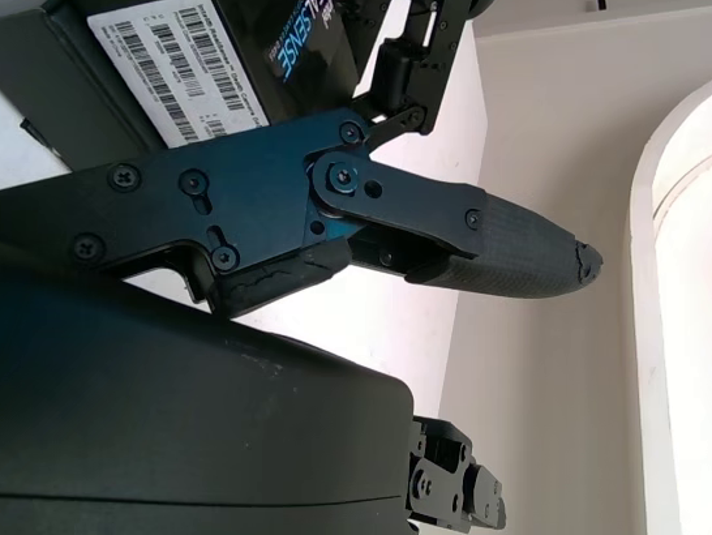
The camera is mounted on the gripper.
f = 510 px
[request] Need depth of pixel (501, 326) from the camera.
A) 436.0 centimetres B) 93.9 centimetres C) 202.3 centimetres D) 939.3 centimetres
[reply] B)
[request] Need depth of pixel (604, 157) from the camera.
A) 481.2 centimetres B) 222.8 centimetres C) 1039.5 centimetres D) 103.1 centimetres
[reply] D)
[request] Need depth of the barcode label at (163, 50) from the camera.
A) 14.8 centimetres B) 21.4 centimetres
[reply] A)
